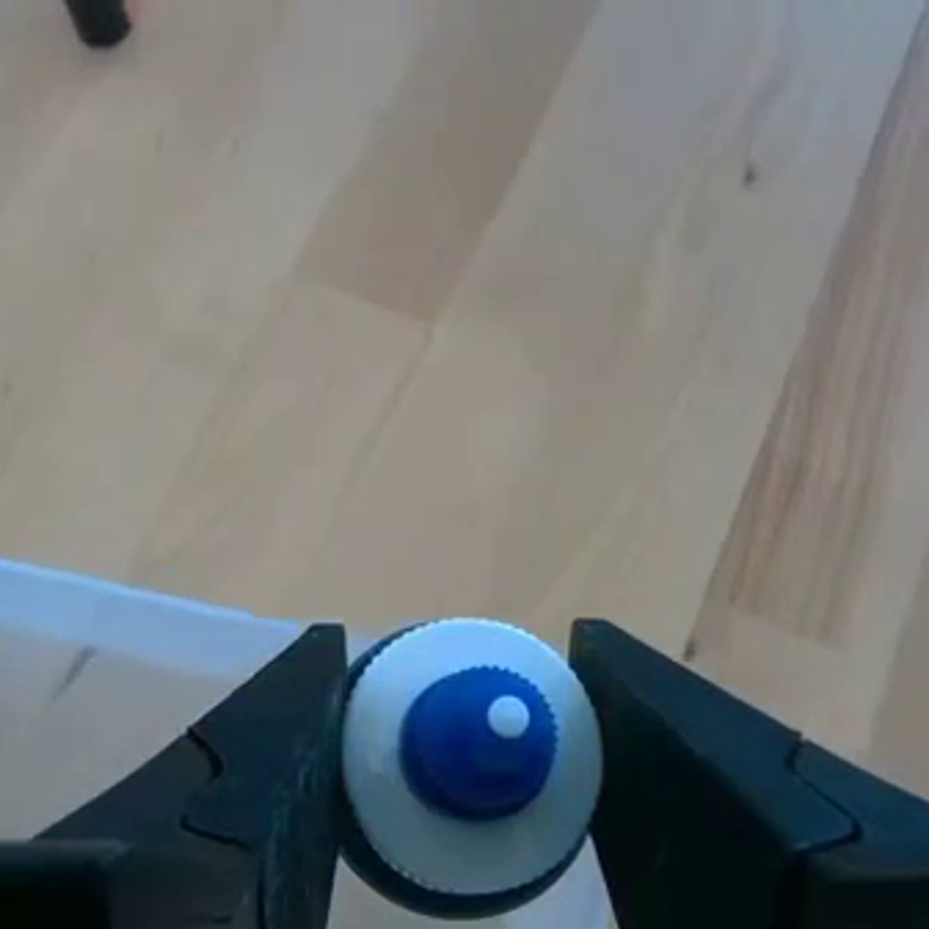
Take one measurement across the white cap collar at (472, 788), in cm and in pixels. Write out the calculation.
Real size ≈ 2.6 cm
Edges: (472, 618), (472, 894)
Size in pixels = 894 − 618 = 276 px
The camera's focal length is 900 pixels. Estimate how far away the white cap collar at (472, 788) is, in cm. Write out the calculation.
Depth = focal length × real size / size in pixels = 900 × 2.6 / 276 = 8.5 cm
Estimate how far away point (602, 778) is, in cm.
8.9
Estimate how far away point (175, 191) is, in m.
0.28
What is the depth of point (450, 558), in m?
0.23
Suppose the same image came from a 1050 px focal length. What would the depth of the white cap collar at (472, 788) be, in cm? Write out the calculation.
Depth = focal length × real size / size in pixels = 1050 × 2.6 / 276 = 9.9 cm
